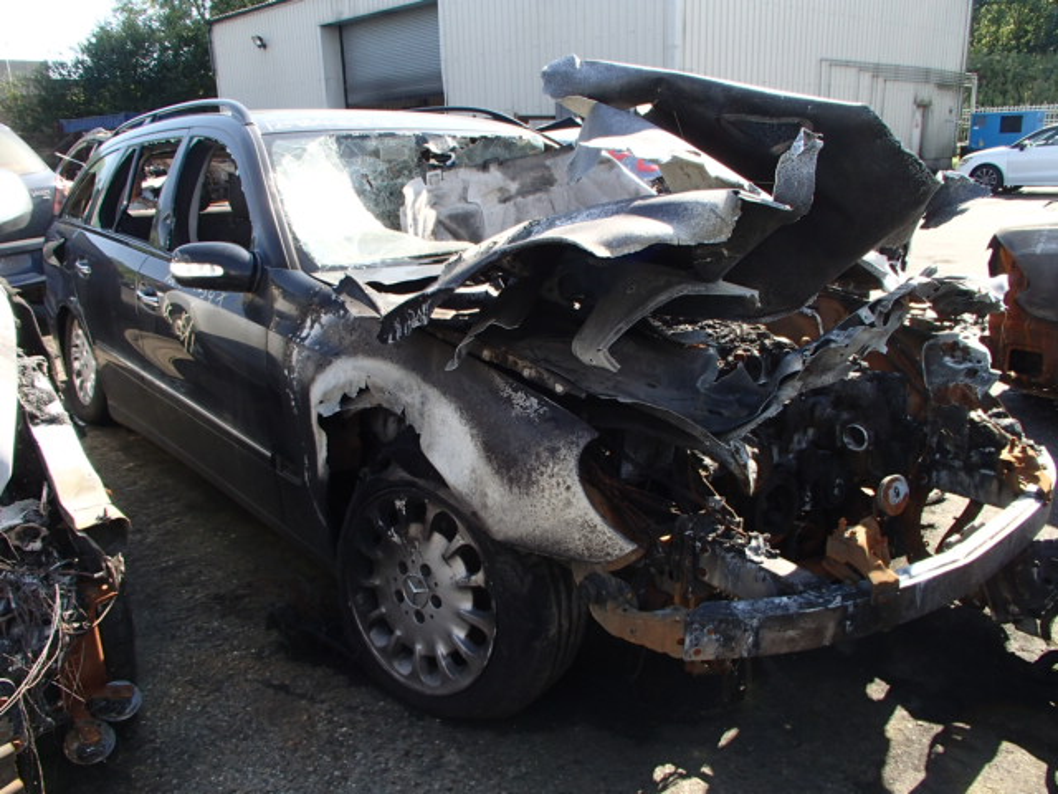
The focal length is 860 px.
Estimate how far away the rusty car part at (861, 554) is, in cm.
162.8
